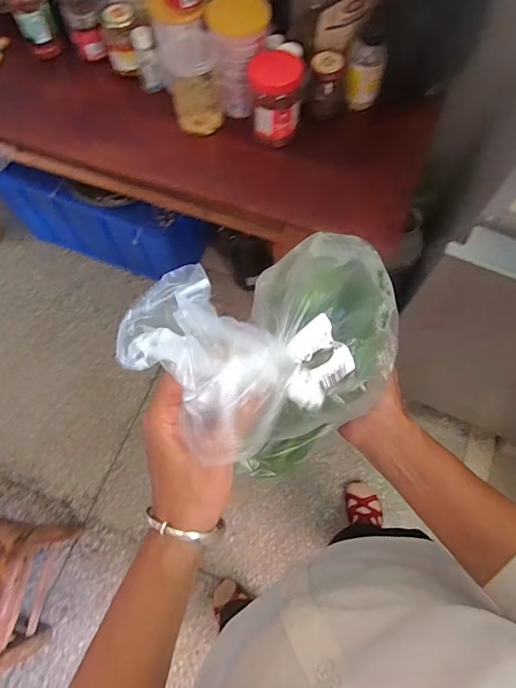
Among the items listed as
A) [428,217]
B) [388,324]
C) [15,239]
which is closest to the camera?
[388,324]

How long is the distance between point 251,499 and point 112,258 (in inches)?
33.21

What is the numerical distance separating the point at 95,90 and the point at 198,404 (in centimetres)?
92.4

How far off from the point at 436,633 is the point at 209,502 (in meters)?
0.15

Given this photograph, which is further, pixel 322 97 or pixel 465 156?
pixel 465 156

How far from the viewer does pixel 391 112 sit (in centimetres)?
82.9

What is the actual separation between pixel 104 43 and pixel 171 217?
36.4 cm

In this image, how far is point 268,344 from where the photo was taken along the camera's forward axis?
27.9cm

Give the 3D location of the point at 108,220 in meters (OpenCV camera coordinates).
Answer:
(-0.400, -0.329, 1.179)

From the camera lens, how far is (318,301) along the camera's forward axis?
11.60 inches

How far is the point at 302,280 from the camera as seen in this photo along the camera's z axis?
0.31m

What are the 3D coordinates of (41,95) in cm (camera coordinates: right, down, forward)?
(-45.5, -52.3, 92.9)

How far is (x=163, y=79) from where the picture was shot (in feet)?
2.81

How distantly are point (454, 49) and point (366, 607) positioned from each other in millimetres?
846

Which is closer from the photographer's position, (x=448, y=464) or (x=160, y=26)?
(x=448, y=464)

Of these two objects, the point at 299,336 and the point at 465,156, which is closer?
the point at 299,336

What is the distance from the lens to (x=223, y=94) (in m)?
0.79

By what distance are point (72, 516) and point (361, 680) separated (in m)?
1.12

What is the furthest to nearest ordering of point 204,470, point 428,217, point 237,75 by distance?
point 428,217
point 237,75
point 204,470

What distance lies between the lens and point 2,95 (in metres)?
0.93

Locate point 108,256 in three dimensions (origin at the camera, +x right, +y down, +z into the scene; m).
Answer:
(-0.470, -0.275, 1.390)

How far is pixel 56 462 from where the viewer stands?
1.24m

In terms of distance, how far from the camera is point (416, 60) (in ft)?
2.49
